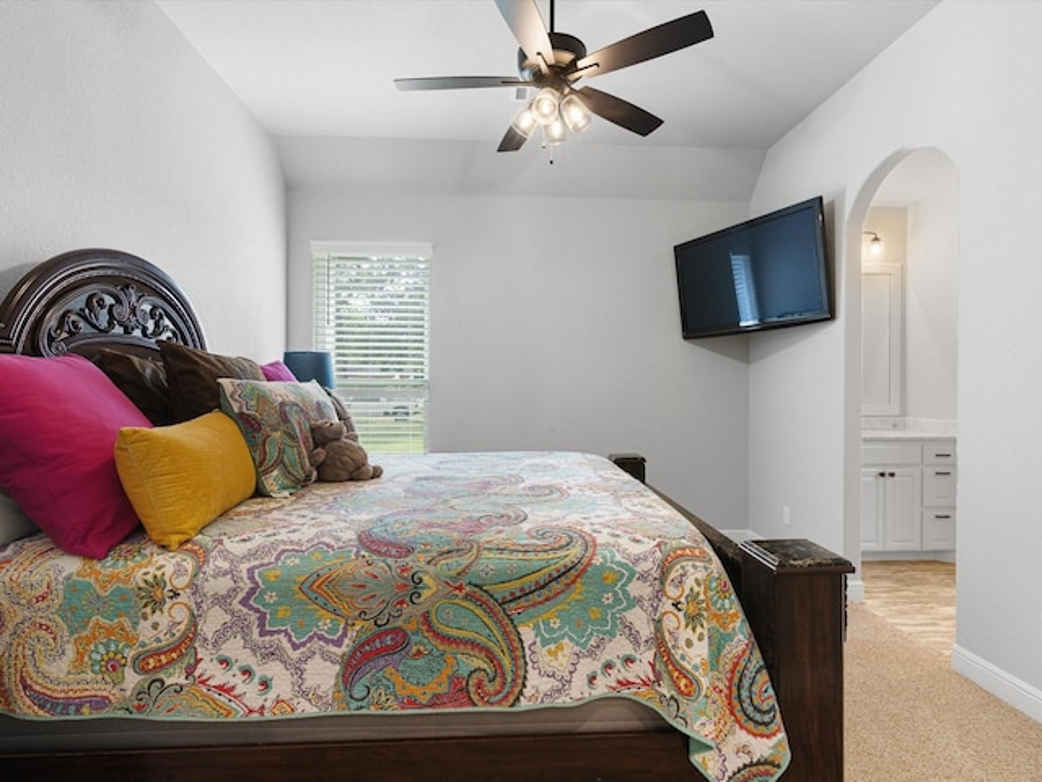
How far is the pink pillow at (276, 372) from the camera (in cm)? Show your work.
Endpoints: (260, 366), (297, 380)
True span ~ 18.4 cm
Span in pixels = sqrt((297 - 260)**2 + (380 - 366)**2) = 40 px
Focal length ~ 590 px
Depth = focal length * true span / span in pixels = 590 * 18.4 / 40 = 271.4 cm
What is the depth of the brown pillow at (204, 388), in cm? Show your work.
Endpoints: (165, 379), (264, 379)
True span ~ 32.7 cm
Span in pixels = 264 - 165 = 99 px
Depth = focal length * true span / span in pixels = 590 * 32.7 / 99 = 194.9 cm
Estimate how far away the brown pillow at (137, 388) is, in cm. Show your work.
Endpoints: (103, 349), (173, 423)
True span ~ 33.7 cm
Span in pixels = sqrt((173 - 103)**2 + (423 - 349)**2) = 102 px
Depth = focal length * true span / span in pixels = 590 * 33.7 / 102 = 194.9 cm
